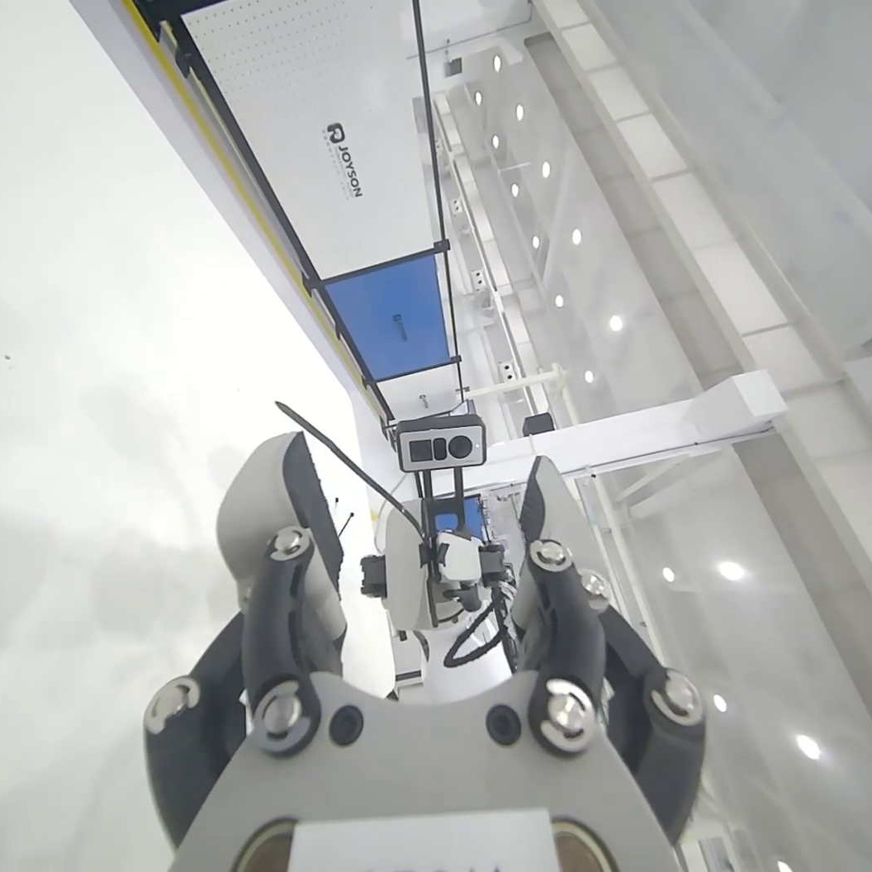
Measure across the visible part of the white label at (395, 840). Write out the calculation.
True size ≈ 3.5 cm
Edges: (293, 840), (553, 840)
Size in the image = 553 - 293 = 260 px
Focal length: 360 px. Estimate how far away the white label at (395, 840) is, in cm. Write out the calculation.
Depth = focal length * true size / size in the image = 360 * 3.5 / 260 = 4.8 cm
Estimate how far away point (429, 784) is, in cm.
5.4
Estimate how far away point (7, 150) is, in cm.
18.9
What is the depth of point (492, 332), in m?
4.896
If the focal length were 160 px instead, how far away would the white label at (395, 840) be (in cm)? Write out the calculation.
Depth = focal length * true size / size in the image = 160 * 3.5 / 260 = 2.2 cm
